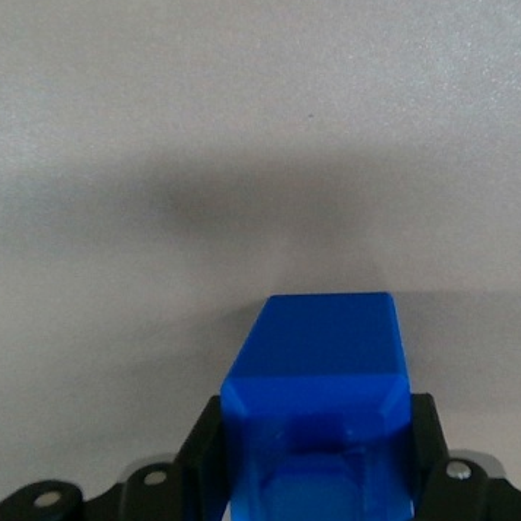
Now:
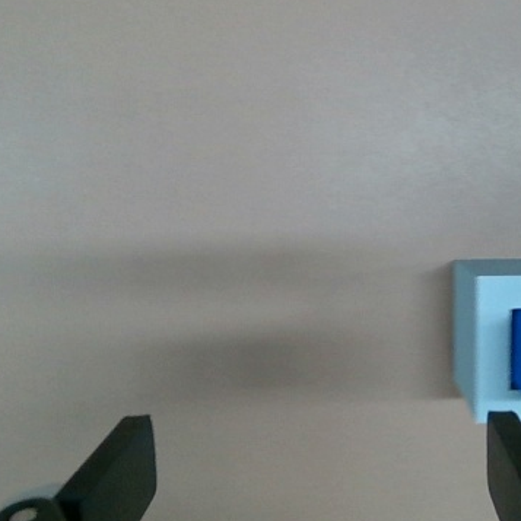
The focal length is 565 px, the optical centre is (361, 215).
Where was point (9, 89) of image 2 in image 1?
out of view
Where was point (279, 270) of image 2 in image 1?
[482, 331]
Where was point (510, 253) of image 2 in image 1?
out of view
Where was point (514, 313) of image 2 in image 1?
out of view
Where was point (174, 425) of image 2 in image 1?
out of view
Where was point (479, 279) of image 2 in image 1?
out of view
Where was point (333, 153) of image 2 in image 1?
out of view
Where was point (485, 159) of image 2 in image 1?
out of view
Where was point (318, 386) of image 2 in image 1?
out of view
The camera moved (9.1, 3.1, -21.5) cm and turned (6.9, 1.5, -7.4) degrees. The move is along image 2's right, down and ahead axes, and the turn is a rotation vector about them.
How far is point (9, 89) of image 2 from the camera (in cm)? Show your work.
In image 1: out of view, so can't triangulate
Estimated depth ~ 40.3 cm
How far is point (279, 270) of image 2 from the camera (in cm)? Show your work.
In image 1: (482, 331)
Lens distortion: small
With the camera's turn undone = (482, 331) rotated by (-6.9, -1.5, 7.4) degrees = (450, 417)
Shift in x = 450 - 279 = 171 px
Pixels from centre = 450 - 361 = 89 px
Depth = (focal length * move right - pixels from centre * move ahead) / shift = (565 * 9.1 - 89 * (-21.5)) / 171 = (5141.5 - (-1913.5)) / 171 = 7055 / 171 = 41.3 cm
